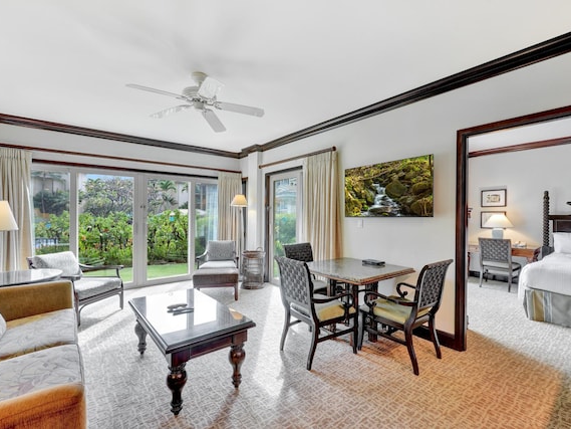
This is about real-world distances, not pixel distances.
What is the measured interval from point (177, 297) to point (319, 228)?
223 centimetres

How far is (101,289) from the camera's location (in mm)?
3581

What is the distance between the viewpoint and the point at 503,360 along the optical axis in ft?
8.45

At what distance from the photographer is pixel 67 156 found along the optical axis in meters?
4.42

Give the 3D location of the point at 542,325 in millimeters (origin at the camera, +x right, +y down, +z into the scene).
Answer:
(3176, 1362, 3404)

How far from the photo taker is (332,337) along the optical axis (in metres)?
2.54

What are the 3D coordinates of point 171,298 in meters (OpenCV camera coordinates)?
(-1.12, 0.82, 2.75)

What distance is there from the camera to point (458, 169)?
9.07ft

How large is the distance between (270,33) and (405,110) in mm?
1867

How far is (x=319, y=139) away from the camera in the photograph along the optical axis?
14.3 feet

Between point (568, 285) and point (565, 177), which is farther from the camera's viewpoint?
point (565, 177)

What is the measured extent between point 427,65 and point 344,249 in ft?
7.78

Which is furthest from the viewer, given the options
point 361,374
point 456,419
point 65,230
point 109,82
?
point 65,230

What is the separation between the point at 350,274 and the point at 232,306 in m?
2.12

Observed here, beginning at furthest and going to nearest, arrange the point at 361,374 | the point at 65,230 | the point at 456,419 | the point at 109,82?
the point at 65,230 > the point at 109,82 > the point at 361,374 > the point at 456,419

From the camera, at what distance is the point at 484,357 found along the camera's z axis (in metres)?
2.63

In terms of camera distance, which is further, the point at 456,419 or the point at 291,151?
the point at 291,151

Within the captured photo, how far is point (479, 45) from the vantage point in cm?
221

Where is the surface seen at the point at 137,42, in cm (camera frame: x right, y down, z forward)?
(-116, -135, 222)

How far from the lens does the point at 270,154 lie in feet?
17.8

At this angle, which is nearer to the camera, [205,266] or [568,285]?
[568,285]

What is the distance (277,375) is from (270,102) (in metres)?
2.91

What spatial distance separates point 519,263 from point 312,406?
5316 millimetres
